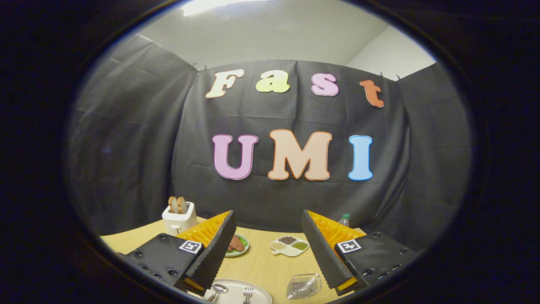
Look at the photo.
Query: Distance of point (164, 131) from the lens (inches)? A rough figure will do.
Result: 30in
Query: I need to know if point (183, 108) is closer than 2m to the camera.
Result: yes
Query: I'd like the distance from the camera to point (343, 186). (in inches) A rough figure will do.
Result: 27in
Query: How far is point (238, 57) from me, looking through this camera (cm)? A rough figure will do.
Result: 101cm
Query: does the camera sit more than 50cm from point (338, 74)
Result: yes
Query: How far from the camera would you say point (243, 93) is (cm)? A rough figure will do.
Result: 83cm
